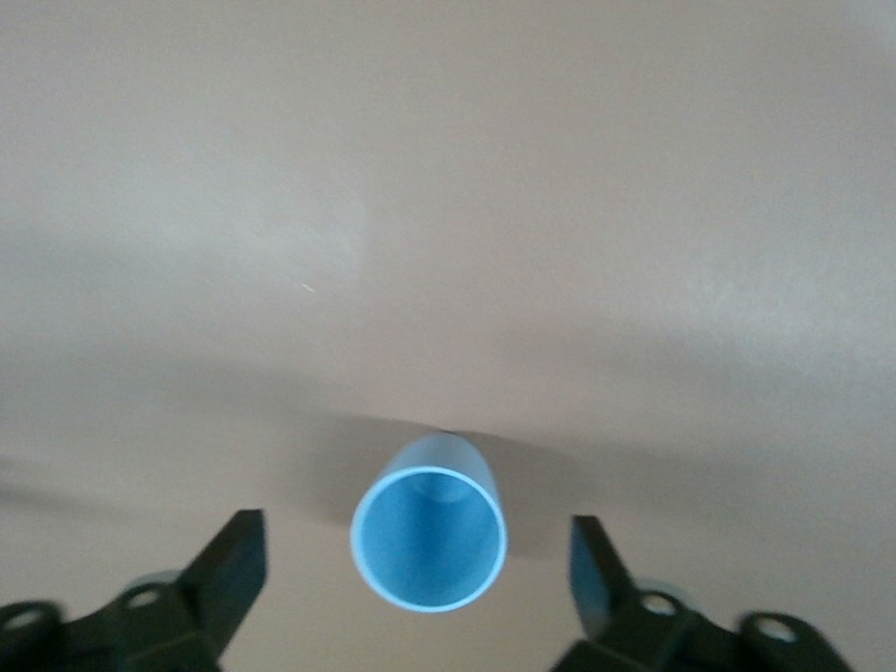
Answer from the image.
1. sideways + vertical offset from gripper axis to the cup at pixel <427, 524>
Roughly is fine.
0.01 meters left, then 0.07 meters down
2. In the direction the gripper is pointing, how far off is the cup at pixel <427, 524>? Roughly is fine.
around 0.18 meters
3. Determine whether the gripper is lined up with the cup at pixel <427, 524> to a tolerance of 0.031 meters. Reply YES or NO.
NO
